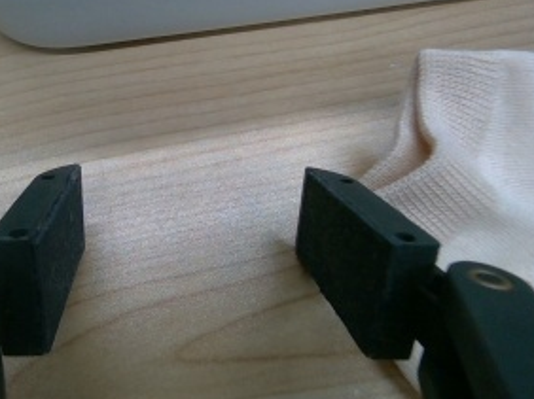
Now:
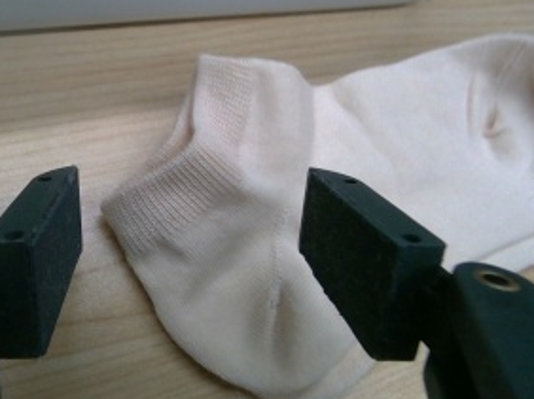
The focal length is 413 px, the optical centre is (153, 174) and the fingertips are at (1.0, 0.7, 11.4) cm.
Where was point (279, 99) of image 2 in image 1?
out of view
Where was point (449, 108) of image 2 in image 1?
out of view
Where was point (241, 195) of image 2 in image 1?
[494, 219]
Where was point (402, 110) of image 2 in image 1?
out of view
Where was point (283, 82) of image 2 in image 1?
out of view
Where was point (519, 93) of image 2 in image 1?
out of view
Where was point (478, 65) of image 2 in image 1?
out of view
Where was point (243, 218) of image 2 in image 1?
[494, 247]
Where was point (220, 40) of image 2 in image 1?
[412, 31]
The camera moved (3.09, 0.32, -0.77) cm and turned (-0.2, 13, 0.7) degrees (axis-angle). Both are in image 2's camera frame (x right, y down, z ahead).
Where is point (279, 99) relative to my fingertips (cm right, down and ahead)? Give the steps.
In image 1: out of view, so can't triangulate
Depth ~ 13.2 cm
Right of the camera = (x - centre x) * depth / focal length = (279 - 153) * 13.2 / 413 = 4.0 cm
Down from the camera = (y - centre y) * depth / focal length = (99 - 174) * 13.2 / 413 = -2.4 cm
Offset = (right, down, depth) - fingertips = (4.0, -2.4, 13.2) - (1.0, 0.7, 11.4) = (3.0, -3.1, 1.8) cm
Between the fingers? no
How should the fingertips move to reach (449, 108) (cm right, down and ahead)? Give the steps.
In image 1: out of view, so can't triangulate
Depth ~ 16.6 cm
Right of the camera = (x - centre x) * depth / focal length = (449 - 153) * 16.6 / 413 = 11.9 cm
Down from the camera = (y - centre y) * depth / focal length = (108 - 174) * 16.6 / 413 = -2.7 cm
Offset = (right, down, depth) - fingertips = (11.9, -2.7, 16.6) - (1.0, 0.7, 11.4) = (10.9, -3.4, 5.2) cm
Between the fingers? no
